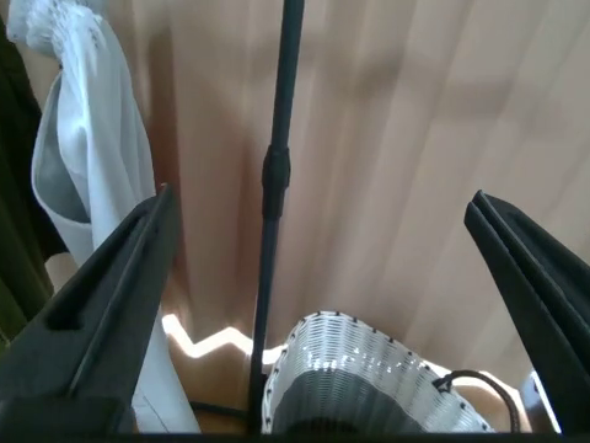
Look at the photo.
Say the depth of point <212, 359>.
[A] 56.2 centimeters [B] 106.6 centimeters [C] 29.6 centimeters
B
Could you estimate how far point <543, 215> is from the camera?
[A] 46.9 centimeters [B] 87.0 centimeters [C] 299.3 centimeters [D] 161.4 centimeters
B
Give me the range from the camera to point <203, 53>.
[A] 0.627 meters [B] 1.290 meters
A
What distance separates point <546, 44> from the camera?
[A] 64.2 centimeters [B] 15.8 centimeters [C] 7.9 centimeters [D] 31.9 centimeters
A
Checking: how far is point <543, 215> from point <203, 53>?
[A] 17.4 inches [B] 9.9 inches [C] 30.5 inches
C
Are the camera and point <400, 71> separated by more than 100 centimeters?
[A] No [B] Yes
A
